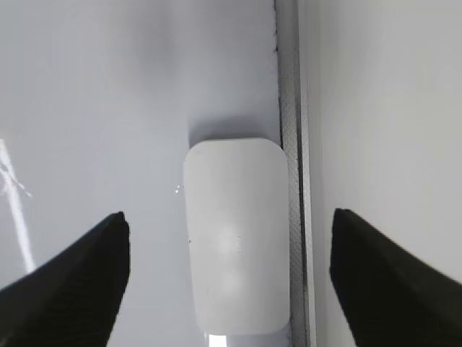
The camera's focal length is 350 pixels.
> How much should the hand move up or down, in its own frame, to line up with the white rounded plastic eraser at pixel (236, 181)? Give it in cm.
The up/down move of the end effector in its own frame that lines it up with the white rounded plastic eraser at pixel (236, 181) is 2.7 cm down.
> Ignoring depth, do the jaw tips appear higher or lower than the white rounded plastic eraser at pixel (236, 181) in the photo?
In the photo, the jaw tips appear lower than the white rounded plastic eraser at pixel (236, 181).
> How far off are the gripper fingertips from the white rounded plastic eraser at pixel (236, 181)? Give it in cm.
The white rounded plastic eraser lies roughly 9.4 cm from the fingertips.
